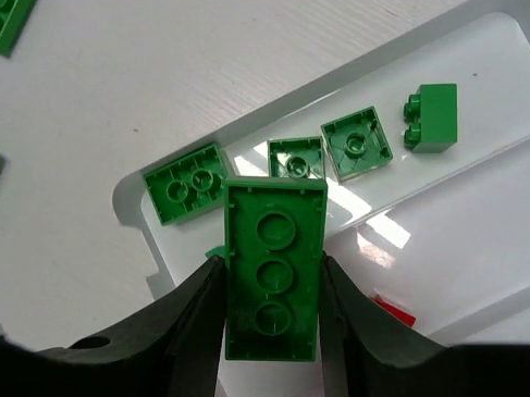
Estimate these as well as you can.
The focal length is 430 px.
Whether the white tray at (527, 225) is to the gripper's right. (yes/no)
Answer: yes
How much reach is still needed along the approach axis to get level with the white tray? Reply in plain English.
Answer: About 0.074 metres.
What is the depth value of the square green brick at (293, 158)? Reply in plain English.
Answer: Somewhere near 0.239 metres.
What is the forward (approach-axis) distance from the jaw tips to the small green brick at (430, 109)? Reply in plain English.
Answer: 0.107 metres along the approach axis.
How far do I need to slide sideways to line up with the small green brick at (430, 109)? Reply in plain English.
Answer: 0.079 metres to the right.
